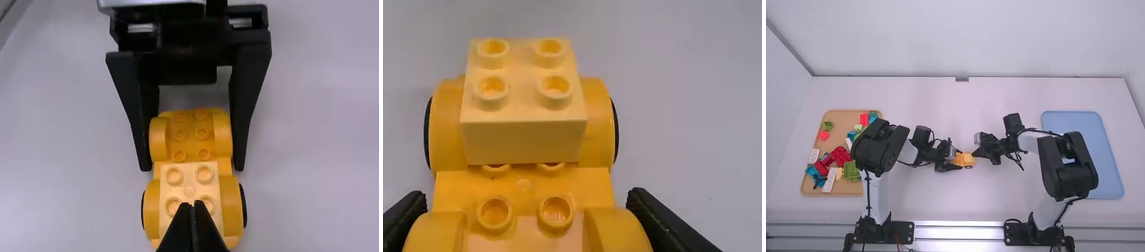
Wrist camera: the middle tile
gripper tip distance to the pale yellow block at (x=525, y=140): 24 mm
